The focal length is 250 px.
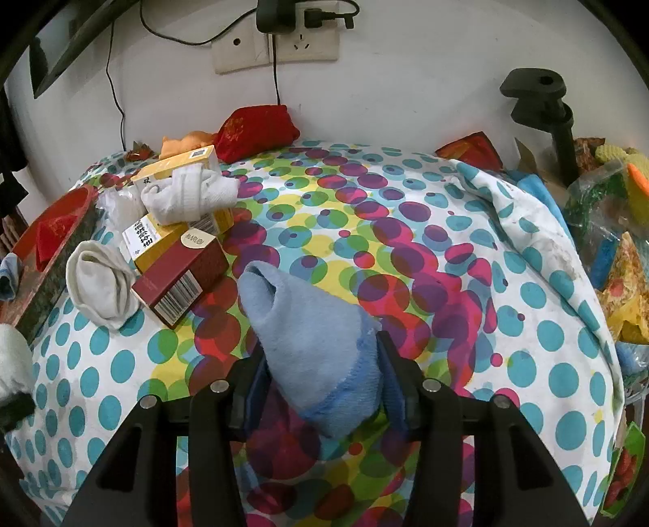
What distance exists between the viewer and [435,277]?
153mm

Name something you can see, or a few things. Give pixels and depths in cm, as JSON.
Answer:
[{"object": "blue sock", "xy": [312, 344], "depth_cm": 9.0}]

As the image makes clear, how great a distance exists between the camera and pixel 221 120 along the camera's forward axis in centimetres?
28.8

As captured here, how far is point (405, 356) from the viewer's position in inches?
4.83

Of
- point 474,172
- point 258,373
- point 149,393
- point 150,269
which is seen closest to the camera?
point 258,373

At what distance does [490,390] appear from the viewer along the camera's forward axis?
0.104m

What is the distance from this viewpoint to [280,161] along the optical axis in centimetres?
26.2

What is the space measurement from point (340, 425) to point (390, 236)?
0.134 metres

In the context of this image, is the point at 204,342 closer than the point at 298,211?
Yes

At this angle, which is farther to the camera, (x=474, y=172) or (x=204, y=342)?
(x=474, y=172)

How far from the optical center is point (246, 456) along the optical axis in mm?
92

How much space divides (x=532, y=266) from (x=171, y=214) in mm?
273

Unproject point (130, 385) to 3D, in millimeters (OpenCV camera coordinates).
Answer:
(-120, 68, 110)

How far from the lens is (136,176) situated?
176 millimetres

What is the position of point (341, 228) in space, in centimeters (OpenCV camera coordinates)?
(1.4, -3.5, 18.5)

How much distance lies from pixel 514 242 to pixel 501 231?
0.018m

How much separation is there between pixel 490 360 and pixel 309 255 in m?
0.135

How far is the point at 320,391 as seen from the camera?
8.5 centimetres
